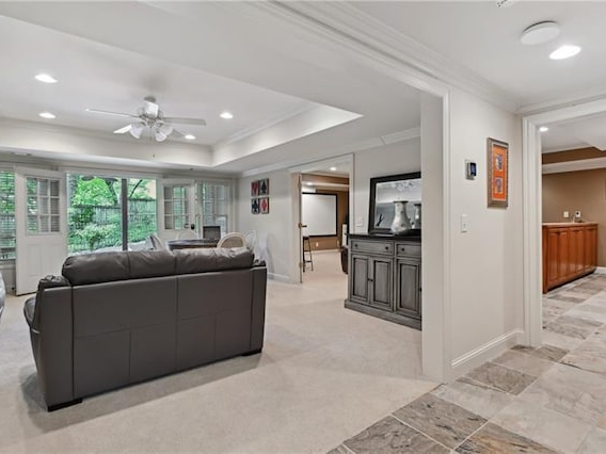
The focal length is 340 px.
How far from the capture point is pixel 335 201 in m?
11.0

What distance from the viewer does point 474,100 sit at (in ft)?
8.67

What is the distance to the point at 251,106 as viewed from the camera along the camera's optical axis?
415 cm

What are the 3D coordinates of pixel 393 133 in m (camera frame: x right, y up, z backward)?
(1.12, 1.15, -4.21)

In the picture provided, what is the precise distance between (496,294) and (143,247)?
6.59 m

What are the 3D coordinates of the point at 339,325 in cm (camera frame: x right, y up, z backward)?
(40, -107, -373)

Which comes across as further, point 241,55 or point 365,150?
point 365,150

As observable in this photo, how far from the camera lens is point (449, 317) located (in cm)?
243

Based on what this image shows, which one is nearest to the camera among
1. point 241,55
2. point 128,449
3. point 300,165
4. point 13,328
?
point 128,449

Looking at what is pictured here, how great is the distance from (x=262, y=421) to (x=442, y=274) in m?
1.50

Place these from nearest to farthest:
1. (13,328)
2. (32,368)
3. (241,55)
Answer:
(241,55) < (32,368) < (13,328)

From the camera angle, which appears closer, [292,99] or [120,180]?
[292,99]

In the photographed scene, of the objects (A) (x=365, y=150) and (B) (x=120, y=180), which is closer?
(A) (x=365, y=150)

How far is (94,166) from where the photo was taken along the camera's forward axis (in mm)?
6312

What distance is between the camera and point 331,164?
17.7ft

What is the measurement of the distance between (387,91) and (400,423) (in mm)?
2113

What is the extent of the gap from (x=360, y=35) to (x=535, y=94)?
1862 millimetres

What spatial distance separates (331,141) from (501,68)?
2.38m

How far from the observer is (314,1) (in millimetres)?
1706

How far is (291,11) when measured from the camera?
5.55 ft

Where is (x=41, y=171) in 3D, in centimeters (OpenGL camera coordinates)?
(-413, 88, -563)

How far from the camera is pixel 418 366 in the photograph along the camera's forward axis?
8.72 feet

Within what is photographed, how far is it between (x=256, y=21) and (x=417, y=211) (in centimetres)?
304
